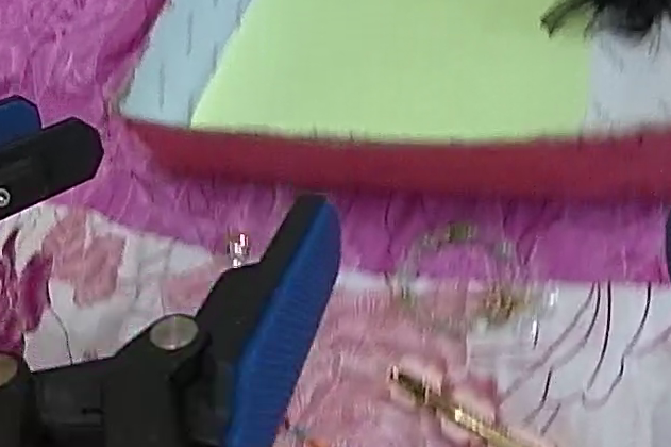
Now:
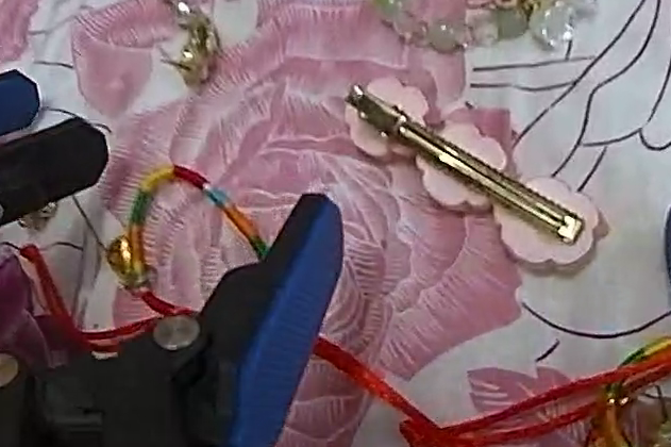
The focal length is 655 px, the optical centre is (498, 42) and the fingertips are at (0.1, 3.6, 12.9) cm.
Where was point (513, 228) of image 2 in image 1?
out of view
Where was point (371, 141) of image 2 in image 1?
[405, 398]
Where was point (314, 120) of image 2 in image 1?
[363, 382]
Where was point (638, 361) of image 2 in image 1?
out of view
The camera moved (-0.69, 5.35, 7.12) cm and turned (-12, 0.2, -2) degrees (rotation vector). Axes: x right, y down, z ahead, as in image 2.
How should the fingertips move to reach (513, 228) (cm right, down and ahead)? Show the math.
Match in image 1: out of view, so can't triangulate
Depth: about 12.9 cm
Right of the camera = (x - centre x) * depth / focal length = (513 - 498) * 12.9 / 655 = 0.3 cm
Down from the camera = (y - centre y) * depth / focal length = (228 - 42) * 12.9 / 655 = 3.7 cm
From the fingertips = (right, down, depth) - fingertips = (0.3, 3.7, 12.9) - (0.1, 3.6, 12.9) = (0.2, 0.1, 0.0) cm
Between the fingers? yes
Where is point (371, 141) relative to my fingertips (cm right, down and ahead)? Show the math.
Match in image 1: (405, 398)
Lens distortion: too large to triangulate
Depth: about 14.8 cm
Right of the camera = (x - centre x) * depth / focal length = (371 - 498) * 14.8 / 655 = -2.9 cm
Down from the camera = (y - centre y) * depth / focal length = (141 - 42) * 14.8 / 655 = 2.2 cm
From the fingertips = (right, down, depth) - fingertips = (-2.9, 2.2, 14.8) - (0.1, 3.6, 12.9) = (-3.0, -1.4, 1.9) cm
Between the fingers? no
